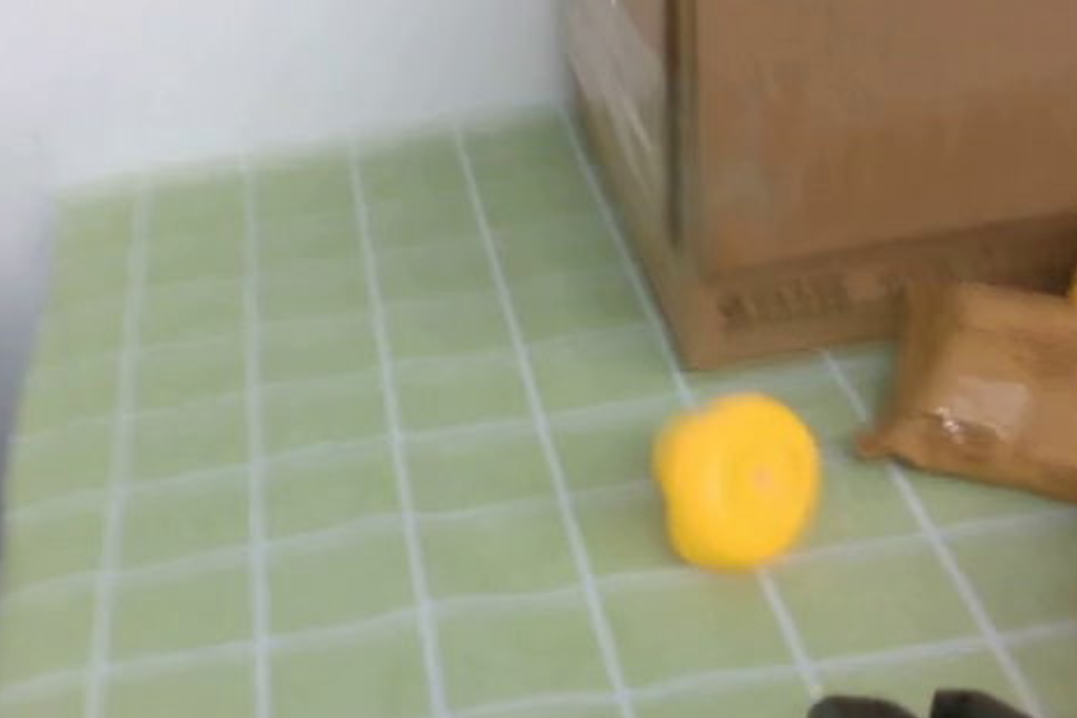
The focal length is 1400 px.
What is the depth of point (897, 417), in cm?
40.0
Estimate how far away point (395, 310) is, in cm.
50.1
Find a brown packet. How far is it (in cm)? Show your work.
Location: (1015, 382)
Endpoints: (982, 483), (1026, 290)
Size in the image = sqrt((1026 - 982)**2 + (483 - 290)**2) = 198 px
Actual size ~ 5.6 cm
Distance from the camera = focal length * actual size / size in the image = 1400 * 5.6 / 198 = 39.6 cm
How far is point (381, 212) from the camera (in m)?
0.556
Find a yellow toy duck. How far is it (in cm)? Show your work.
Location: (736, 477)
Endpoints: (724, 396), (757, 567)
Size in the image = sqrt((757 - 724)**2 + (567 - 396)**2) = 174 px
Actual size ~ 4.7 cm
Distance from the camera = focal length * actual size / size in the image = 1400 * 4.7 / 174 = 37.8 cm
